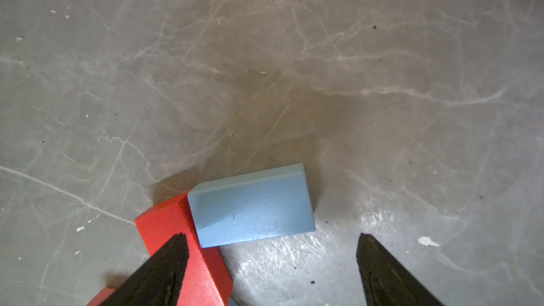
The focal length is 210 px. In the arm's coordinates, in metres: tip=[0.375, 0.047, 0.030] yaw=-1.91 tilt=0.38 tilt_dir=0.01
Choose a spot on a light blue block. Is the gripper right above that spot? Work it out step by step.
Light blue block: at (251, 207)
Where the gripper would land: (271, 235)
Error right in the image ≈ -0.010 m
Error up in the image ≈ 0.012 m
Image right, in the arm's axes = (cos(yaw), sin(yaw)) = (cos(-1.91), sin(-1.91)) = (-0.333, -0.943)
Image up, in the arm's axes = (-sin(yaw), cos(yaw)) = (0.943, -0.333)
Move = error right · image right + error up · image up = -0.010 · (-0.333, -0.943) + 0.012 · (0.943, -0.333) = (0.015, 0.005) m
Goal = tip + move = (0.375, 0.047) + (0.015, 0.005) = (0.390, 0.052) m
Length of the move = √(0.015² + 0.005²) = 0.016 m
Lined up (within 0.02 m)? 0.016 < 0.02, so yes
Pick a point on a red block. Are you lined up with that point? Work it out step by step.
Red block: at (197, 277)
Where the gripper would land: (271, 235)
Error right in the image ≈ -0.040 m
Error up in the image ≈ -0.026 m
Image right, in the arm's axes = (cos(yaw), sin(yaw)) = (cos(-1.91), sin(-1.91)) = (-0.333, -0.943)
Image up, in the arm's axes = (-sin(yaw), cos(yaw)) = (0.943, -0.333)
Move = error right · image right + error up · image up = -0.040 · (-0.333, -0.943) + (-0.026) · (0.943, -0.333) = (-0.011, 0.046) m
Goal = tip + move = (0.375, 0.047) + (-0.011, 0.046) = (0.364, 0.093) m
Length of the move = √((-0.011)² + 0.046²) = 0.047 m
Lined up (within 0.02 m)? 0.047 ≥ 0.02, so no
